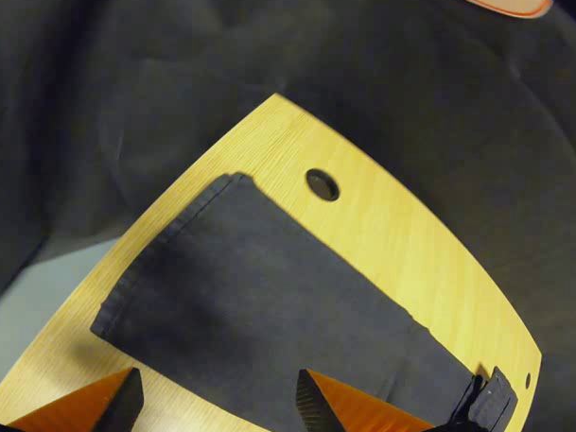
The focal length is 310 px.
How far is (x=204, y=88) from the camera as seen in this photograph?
46.4 centimetres

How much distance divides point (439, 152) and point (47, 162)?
0.70 m

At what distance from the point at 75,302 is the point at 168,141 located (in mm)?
428

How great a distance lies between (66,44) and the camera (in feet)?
0.94

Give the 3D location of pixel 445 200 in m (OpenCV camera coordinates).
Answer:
(0.291, -0.039, 0.505)

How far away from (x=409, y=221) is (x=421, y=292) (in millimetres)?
132

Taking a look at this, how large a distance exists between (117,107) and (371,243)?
497mm

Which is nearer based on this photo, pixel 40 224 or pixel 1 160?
pixel 1 160

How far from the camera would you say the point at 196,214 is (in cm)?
28.9

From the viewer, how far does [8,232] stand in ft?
1.50

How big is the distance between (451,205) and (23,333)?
3.948 feet

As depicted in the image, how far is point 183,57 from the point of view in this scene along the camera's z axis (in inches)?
16.52

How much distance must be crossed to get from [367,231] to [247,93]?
316mm

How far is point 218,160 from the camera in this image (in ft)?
1.11

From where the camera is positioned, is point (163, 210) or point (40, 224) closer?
point (163, 210)

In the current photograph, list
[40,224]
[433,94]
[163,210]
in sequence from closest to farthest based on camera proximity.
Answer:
[163,210] < [433,94] < [40,224]

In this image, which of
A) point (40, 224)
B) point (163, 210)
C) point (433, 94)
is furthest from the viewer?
point (40, 224)

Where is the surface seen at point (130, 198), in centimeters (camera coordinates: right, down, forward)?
(-37.7, -5.8, 66.4)

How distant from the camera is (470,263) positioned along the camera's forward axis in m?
0.53

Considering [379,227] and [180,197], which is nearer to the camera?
[180,197]

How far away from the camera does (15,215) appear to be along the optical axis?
44.7 centimetres

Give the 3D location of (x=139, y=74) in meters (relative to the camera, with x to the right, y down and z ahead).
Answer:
(-0.232, -0.286, 0.420)

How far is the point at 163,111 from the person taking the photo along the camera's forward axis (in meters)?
0.48
